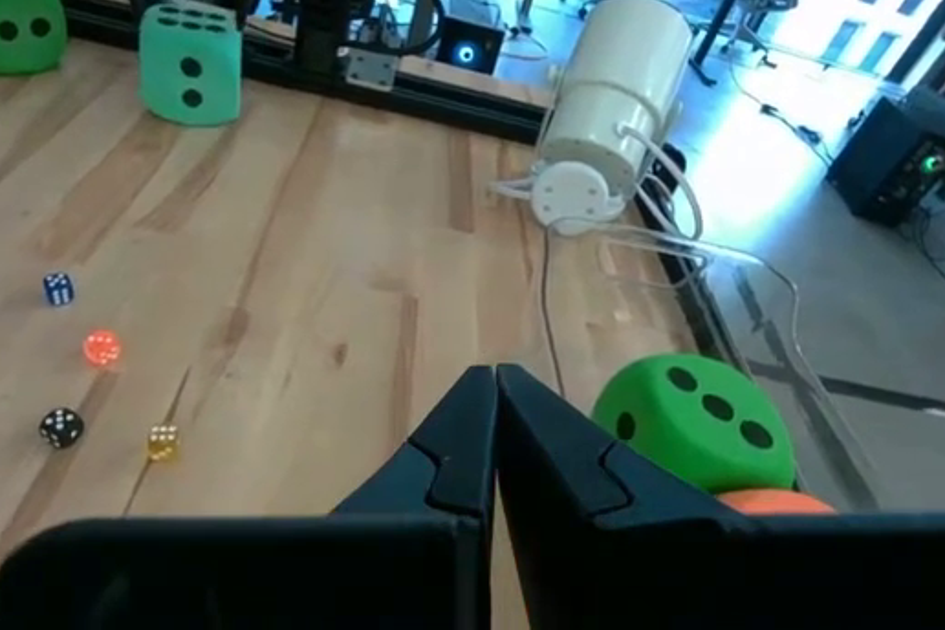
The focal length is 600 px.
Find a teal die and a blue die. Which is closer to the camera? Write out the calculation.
Teal die: at (189, 35), depth ~ 49.3 cm
Blue die: at (59, 284), depth ~ 34.9 cm
Comparison: 34.9 < 49.3
Closer to the camera: blue die
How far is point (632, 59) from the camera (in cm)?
52.1
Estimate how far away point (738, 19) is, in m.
4.031
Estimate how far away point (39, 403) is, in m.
0.303
